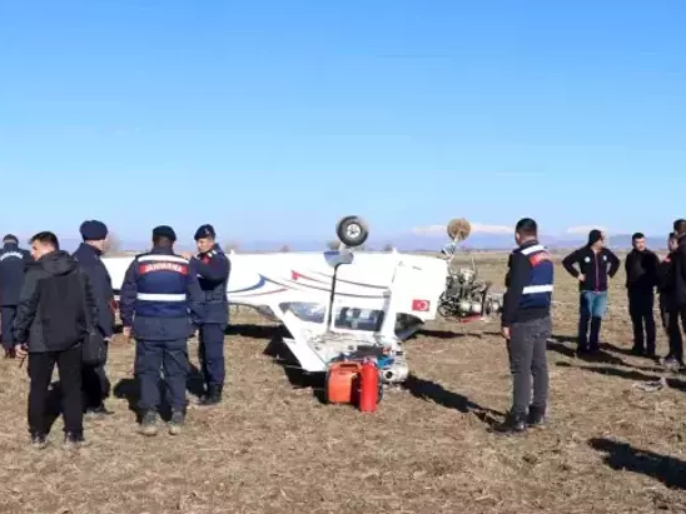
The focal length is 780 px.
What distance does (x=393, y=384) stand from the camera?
425 inches

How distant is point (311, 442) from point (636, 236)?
308 inches

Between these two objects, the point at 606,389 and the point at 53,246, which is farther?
the point at 606,389

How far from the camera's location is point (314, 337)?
11796 mm

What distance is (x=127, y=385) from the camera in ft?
36.8

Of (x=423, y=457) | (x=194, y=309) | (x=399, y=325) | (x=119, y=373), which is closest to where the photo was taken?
(x=423, y=457)

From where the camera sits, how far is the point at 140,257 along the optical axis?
27.4 feet

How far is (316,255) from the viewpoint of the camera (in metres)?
14.5

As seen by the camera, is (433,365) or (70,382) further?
(433,365)

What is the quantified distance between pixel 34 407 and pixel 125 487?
5.35 feet

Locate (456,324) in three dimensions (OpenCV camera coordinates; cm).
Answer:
(270, 161, 1848)

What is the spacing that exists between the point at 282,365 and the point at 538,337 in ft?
18.2

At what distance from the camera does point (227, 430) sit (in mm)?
8669

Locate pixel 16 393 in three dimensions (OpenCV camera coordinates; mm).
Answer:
(-4338, 1817, 10475)

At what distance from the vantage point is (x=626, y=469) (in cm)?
723

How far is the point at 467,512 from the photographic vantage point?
6.23 meters

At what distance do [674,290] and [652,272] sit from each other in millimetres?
1847

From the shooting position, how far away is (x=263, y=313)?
591 inches

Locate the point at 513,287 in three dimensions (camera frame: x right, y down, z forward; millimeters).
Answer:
(1815, 320, 8221)

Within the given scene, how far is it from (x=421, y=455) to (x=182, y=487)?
93.3 inches

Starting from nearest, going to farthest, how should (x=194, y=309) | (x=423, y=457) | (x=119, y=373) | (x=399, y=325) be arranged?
1. (x=423, y=457)
2. (x=194, y=309)
3. (x=119, y=373)
4. (x=399, y=325)

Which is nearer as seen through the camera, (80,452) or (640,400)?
(80,452)

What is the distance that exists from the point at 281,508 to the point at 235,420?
9.42 feet
